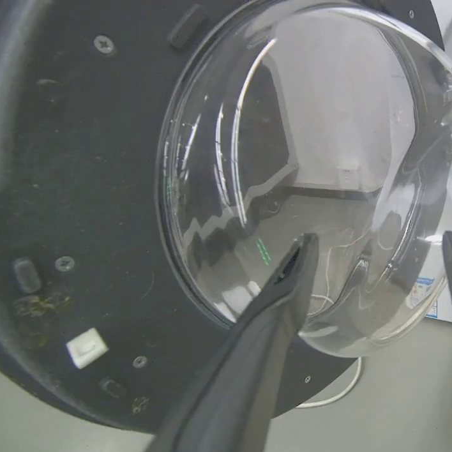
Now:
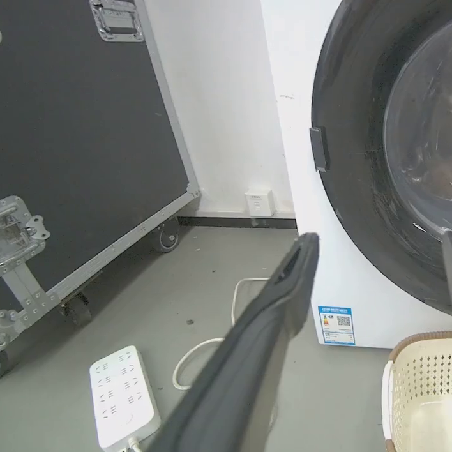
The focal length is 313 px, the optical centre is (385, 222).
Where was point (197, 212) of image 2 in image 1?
[295, 182]
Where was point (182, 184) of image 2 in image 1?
[285, 157]
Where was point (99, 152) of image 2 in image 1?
hidden
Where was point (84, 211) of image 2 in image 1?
hidden
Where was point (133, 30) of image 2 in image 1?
hidden
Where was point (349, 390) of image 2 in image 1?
[430, 358]
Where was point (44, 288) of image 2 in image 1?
hidden
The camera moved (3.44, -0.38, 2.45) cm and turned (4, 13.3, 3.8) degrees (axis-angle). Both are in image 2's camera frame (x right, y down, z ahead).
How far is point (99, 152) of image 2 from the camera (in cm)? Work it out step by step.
Same point in image 1: hidden, so can't triangulate
Estimated depth ≈ 77.4 cm
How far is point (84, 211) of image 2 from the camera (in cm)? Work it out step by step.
Same point in image 1: hidden, so can't triangulate
Estimated depth ≈ 74.0 cm
